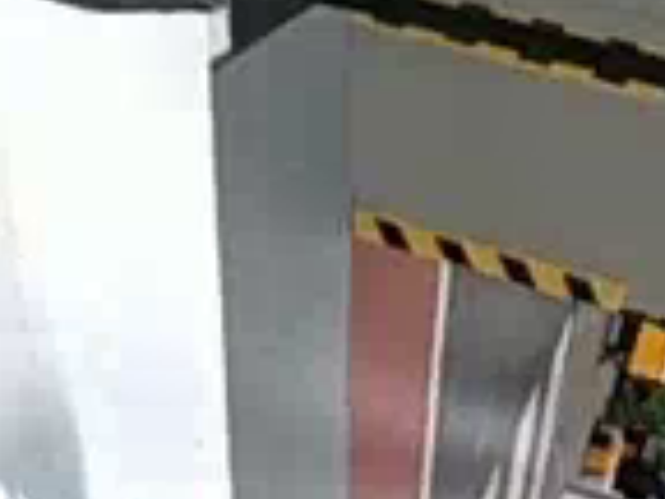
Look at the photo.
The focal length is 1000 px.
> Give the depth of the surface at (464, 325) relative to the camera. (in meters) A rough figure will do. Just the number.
4.5
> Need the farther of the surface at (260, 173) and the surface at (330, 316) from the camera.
surface at (330, 316)
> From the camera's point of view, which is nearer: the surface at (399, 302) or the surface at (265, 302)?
surface at (265, 302)
